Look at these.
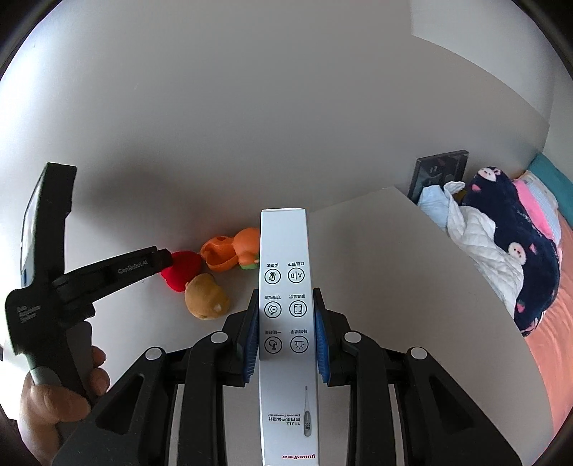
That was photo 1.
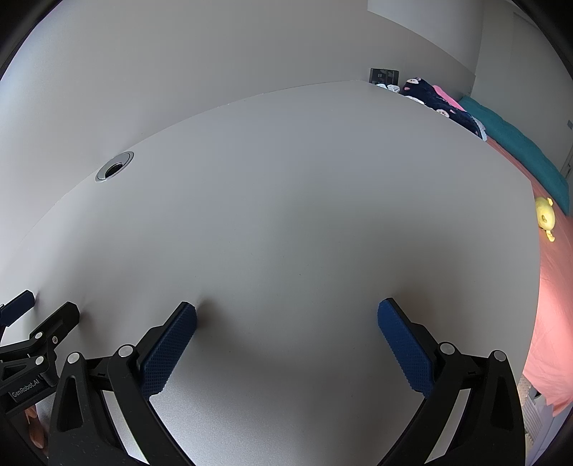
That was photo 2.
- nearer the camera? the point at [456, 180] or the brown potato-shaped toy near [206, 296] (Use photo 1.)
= brown potato-shaped toy near [206, 296]
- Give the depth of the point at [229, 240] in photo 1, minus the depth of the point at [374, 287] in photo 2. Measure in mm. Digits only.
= 89
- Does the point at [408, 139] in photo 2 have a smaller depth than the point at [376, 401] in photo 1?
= No
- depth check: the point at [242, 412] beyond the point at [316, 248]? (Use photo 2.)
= No
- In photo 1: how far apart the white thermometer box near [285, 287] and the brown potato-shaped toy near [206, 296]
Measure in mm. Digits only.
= 98
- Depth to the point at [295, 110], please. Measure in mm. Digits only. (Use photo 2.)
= 276
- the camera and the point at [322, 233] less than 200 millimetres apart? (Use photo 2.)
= Yes
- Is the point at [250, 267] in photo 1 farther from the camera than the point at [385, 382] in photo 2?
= Yes
